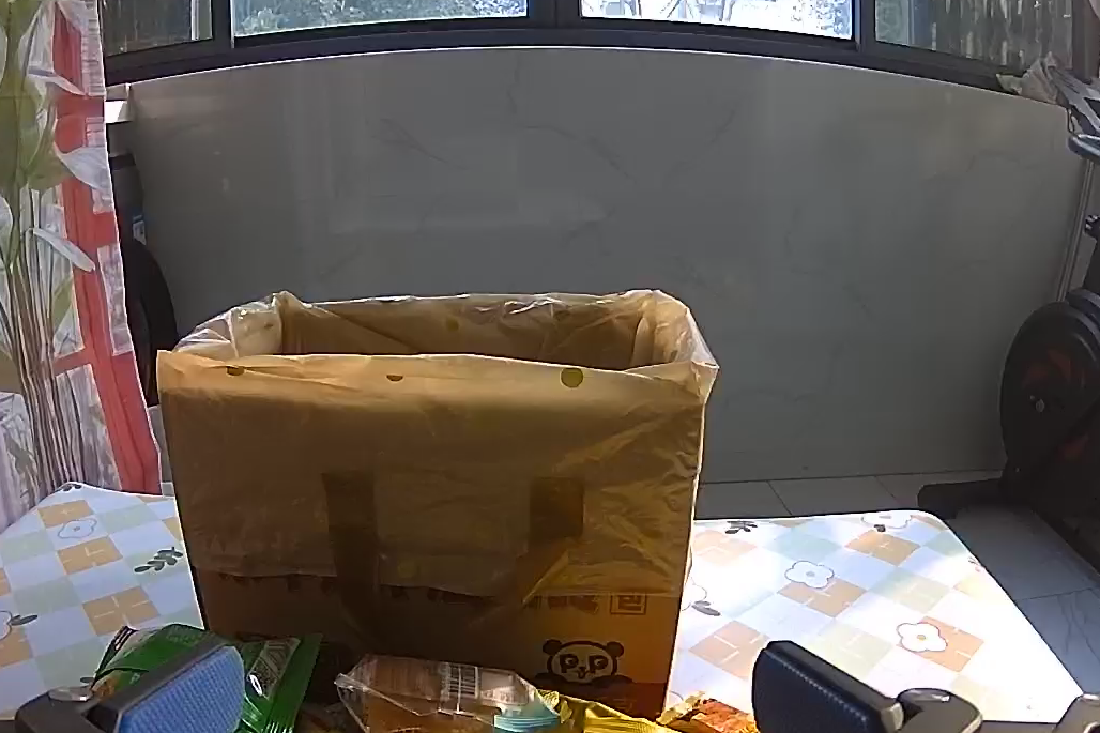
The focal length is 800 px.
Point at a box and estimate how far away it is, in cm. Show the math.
Position in the image: (437, 473)
Edges: (167, 432), (693, 509)
Apparent size = √((693 − 167)² + (509 − 432)²) = 532 px
Actual size ≈ 29.2 cm
Distance from the camera = focal length × actual size ÷ apparent size = 800 × 29.2 ÷ 532 = 43.9 cm
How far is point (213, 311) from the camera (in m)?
1.638
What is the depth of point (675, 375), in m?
0.389
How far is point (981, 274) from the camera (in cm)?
163.0
